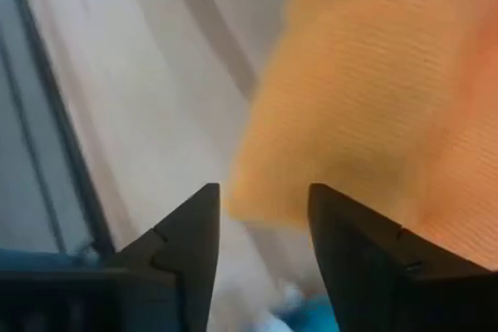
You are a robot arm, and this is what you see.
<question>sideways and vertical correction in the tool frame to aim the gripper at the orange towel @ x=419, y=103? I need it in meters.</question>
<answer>right: 0.049 m / up: 0.026 m</answer>
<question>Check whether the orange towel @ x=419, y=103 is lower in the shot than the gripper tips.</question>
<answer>no</answer>
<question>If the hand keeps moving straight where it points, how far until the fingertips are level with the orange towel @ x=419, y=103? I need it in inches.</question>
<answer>approximately 0.4 in</answer>
